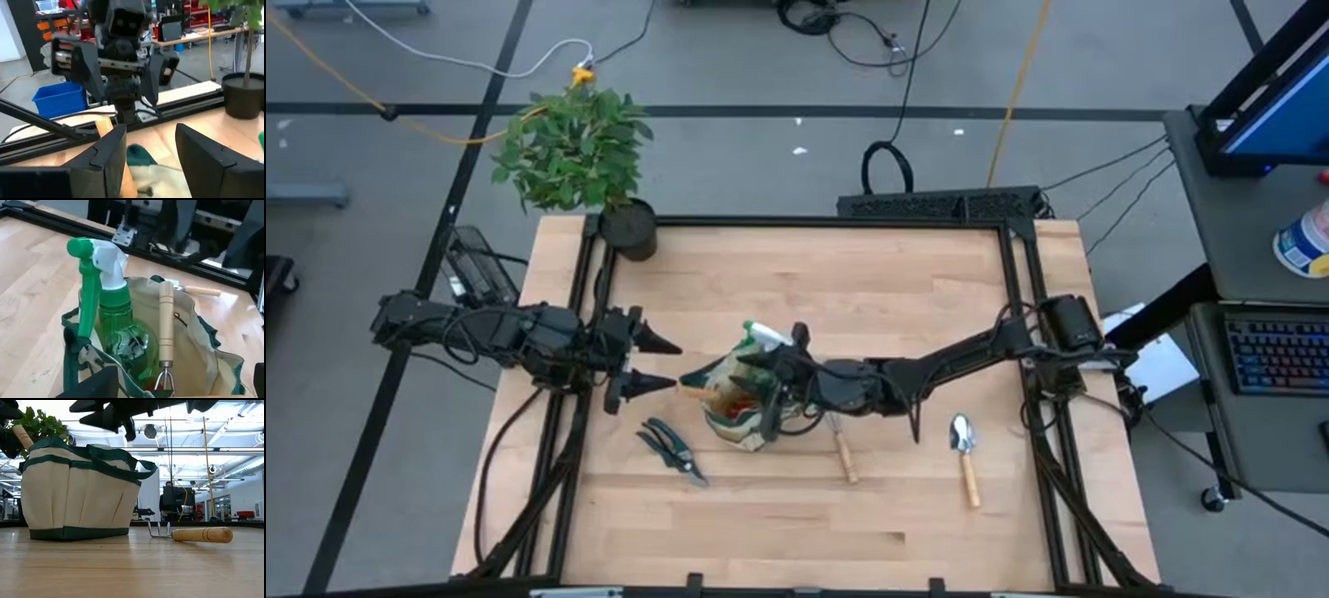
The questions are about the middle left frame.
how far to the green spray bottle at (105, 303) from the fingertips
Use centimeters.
12.9

